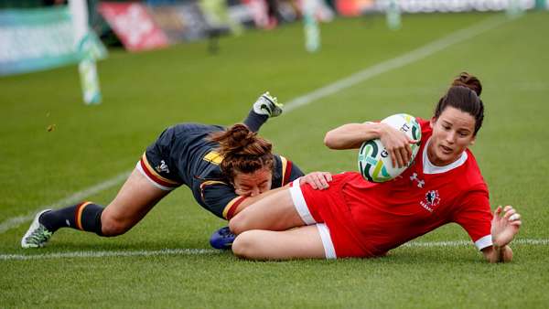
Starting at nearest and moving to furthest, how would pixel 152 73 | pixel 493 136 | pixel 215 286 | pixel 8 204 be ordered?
1. pixel 215 286
2. pixel 8 204
3. pixel 493 136
4. pixel 152 73

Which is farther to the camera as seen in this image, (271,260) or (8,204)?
(8,204)

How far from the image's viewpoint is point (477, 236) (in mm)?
6289

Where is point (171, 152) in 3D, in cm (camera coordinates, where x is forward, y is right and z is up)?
(723, -73, 2)

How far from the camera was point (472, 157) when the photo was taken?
640 centimetres

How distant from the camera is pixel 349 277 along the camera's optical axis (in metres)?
6.05

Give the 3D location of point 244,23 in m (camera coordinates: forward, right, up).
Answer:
(40.09, -1.17, 5.19)

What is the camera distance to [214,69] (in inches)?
921

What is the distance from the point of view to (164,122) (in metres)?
14.7

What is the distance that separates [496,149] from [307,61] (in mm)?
13169

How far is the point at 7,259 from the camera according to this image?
278 inches

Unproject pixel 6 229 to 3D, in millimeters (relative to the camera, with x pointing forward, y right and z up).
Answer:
(8219, -2168, -604)

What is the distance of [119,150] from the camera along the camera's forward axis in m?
12.4

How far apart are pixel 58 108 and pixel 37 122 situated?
167 centimetres

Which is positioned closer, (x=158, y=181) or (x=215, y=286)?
(x=215, y=286)

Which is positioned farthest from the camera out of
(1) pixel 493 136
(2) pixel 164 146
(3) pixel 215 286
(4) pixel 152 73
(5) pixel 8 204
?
(4) pixel 152 73

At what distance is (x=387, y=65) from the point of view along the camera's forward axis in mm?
23094

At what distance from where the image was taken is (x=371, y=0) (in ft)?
170

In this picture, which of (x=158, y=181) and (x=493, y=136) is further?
(x=493, y=136)

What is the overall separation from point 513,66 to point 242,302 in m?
17.5

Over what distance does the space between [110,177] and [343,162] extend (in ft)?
8.23

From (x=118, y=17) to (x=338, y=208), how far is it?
24.7 meters

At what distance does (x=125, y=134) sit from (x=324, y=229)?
758 cm
